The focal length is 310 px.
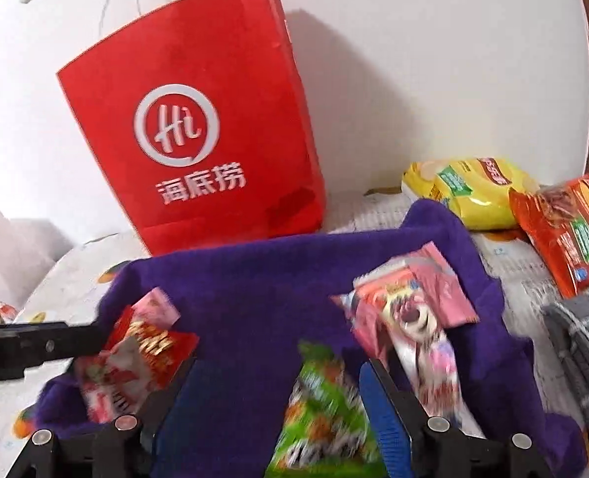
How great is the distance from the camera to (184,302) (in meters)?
0.270

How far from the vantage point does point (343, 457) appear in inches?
4.52

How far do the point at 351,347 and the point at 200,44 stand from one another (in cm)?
26.5

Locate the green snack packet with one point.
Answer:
(326, 424)

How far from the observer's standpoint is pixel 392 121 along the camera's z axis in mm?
353

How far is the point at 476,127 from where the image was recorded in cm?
33.8

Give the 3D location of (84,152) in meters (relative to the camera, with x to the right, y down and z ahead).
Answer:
(-0.327, -0.151, 0.388)

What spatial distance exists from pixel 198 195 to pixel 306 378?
21.8cm

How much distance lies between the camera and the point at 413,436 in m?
0.062

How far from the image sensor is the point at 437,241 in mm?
232

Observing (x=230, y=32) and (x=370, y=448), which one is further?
(x=230, y=32)

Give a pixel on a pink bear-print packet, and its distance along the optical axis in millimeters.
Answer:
(419, 335), 135 millimeters

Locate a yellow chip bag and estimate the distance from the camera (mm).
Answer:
(468, 185), 270 mm

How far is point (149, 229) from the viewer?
1.089ft

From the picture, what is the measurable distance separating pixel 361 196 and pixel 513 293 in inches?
9.11

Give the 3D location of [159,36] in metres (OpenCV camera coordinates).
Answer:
(-0.110, -0.180, 0.201)

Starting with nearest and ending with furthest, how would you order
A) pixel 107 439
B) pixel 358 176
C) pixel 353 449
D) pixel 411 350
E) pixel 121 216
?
1. pixel 107 439
2. pixel 353 449
3. pixel 411 350
4. pixel 358 176
5. pixel 121 216

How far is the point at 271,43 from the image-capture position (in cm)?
21.0

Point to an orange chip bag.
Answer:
[577,230]

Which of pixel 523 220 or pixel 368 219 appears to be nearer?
pixel 523 220

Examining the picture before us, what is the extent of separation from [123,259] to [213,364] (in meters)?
0.273
